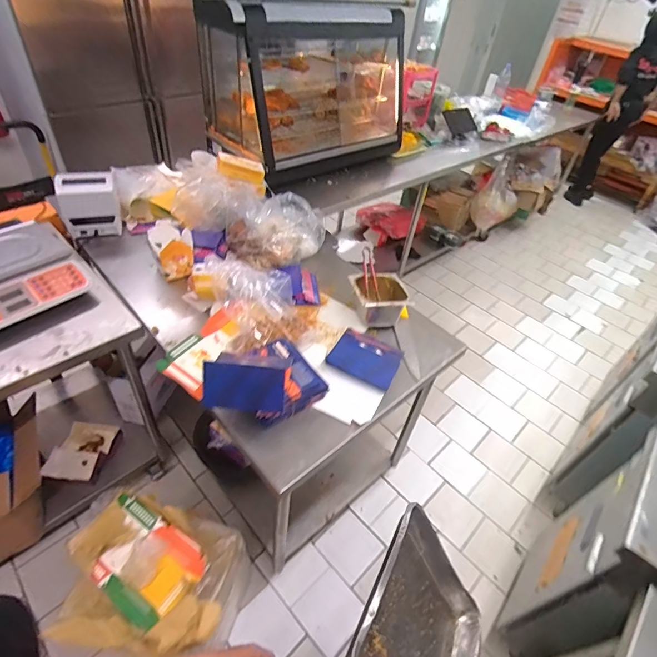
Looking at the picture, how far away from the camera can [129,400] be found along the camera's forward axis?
1.608 meters

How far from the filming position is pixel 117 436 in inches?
63.72

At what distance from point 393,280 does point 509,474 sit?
3.951 ft

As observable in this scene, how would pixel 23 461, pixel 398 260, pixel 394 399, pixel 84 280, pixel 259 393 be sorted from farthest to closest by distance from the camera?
pixel 398 260
pixel 23 461
pixel 84 280
pixel 394 399
pixel 259 393

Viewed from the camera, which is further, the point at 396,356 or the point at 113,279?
the point at 113,279

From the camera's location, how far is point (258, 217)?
4.445ft

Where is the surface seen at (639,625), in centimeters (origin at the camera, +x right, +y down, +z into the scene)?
(55.6, 53.1, 71.9)

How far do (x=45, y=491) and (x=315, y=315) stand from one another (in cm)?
120.0

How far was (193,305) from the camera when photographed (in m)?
1.233

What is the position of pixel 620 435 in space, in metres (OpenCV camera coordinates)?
(0.995, 0.365, 1.373)

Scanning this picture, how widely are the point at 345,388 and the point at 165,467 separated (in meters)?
1.061

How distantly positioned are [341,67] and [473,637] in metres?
2.351

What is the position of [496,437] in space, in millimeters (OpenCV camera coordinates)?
(840, 543, 2012)

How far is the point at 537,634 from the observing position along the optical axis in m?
1.073

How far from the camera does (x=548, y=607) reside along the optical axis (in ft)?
3.409

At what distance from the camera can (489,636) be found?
1.405 metres

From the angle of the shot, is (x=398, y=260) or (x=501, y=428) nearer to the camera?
(x=501, y=428)

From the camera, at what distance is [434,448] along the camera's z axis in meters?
1.932

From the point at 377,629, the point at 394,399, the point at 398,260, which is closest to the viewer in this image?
the point at 377,629

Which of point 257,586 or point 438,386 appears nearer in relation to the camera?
point 257,586

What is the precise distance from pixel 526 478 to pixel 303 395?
1458mm

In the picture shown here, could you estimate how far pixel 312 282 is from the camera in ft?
4.309

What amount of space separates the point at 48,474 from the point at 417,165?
2.328 metres
